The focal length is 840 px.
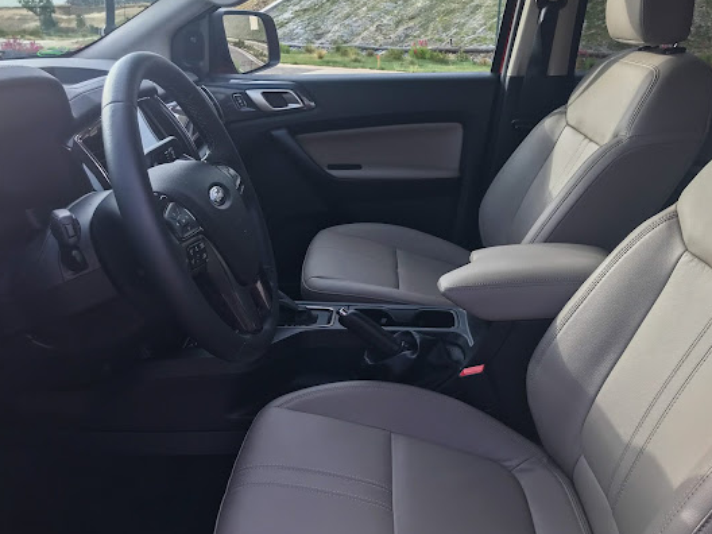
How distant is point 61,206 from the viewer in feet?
5.19

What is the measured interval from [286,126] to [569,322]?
1.65 metres

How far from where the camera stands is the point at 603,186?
2.03 meters

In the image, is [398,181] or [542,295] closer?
[542,295]

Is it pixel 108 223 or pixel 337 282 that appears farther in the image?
pixel 337 282

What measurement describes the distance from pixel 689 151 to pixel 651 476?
3.61 feet

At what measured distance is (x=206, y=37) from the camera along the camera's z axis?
108 inches

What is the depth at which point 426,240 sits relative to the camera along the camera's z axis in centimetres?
268

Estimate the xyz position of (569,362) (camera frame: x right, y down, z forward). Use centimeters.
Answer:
(37, 17, 147)

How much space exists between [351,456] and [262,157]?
5.52 ft

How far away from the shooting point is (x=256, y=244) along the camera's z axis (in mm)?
1667

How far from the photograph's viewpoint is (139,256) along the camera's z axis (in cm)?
134

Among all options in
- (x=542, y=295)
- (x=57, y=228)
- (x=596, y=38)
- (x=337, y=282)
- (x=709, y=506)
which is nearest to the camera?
(x=709, y=506)

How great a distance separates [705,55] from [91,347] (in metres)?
1.95

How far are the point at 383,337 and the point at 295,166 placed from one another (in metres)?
1.26

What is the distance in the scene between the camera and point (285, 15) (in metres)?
2.86

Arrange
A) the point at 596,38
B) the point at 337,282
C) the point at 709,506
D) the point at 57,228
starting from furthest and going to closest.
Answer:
the point at 596,38 → the point at 337,282 → the point at 57,228 → the point at 709,506

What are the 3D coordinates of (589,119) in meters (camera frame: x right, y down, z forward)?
(0.63, -0.40, 2.26)

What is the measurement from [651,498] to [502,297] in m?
0.60

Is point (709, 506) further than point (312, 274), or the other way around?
point (312, 274)

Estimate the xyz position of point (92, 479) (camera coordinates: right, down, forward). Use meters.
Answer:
(-0.56, 0.45, 1.81)

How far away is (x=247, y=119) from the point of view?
2.85 meters

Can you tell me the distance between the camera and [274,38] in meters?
2.83
